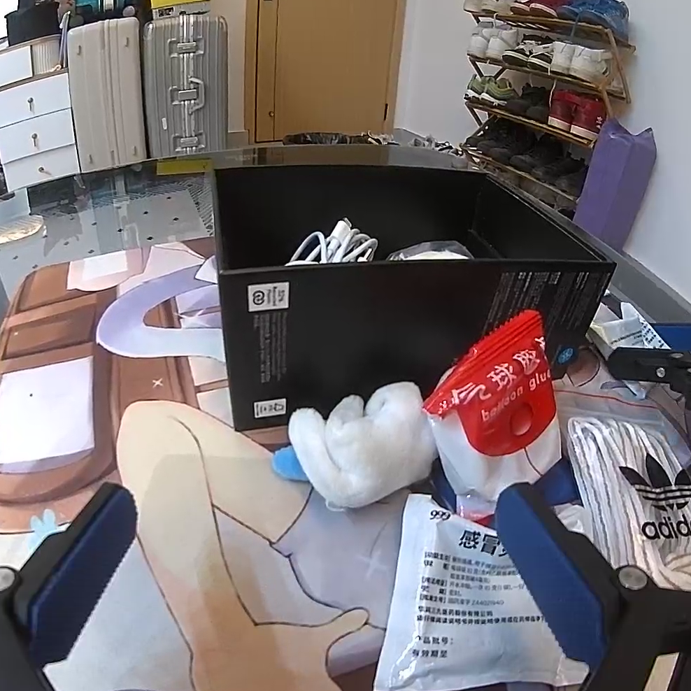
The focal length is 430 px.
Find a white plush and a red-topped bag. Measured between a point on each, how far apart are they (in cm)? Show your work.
White plush: pixel (376, 450), depth ≈ 13.8 cm
Red-topped bag: pixel (493, 412), depth ≈ 13.1 cm
Offset in the image plane ≈ 4.0 cm
Depth offset = 13.8 - 13.1 = 0.7 cm
Straight-line distance = √(offset in the image plane² + depth offset²) = √(4.0² + 0.7²) = 4.1 cm
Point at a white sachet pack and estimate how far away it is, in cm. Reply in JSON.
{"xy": [466, 624], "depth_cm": 11.1}
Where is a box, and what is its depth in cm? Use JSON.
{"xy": [310, 336], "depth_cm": 14.9}
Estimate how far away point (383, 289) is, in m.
0.143
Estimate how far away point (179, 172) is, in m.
0.454
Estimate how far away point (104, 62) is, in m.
1.213
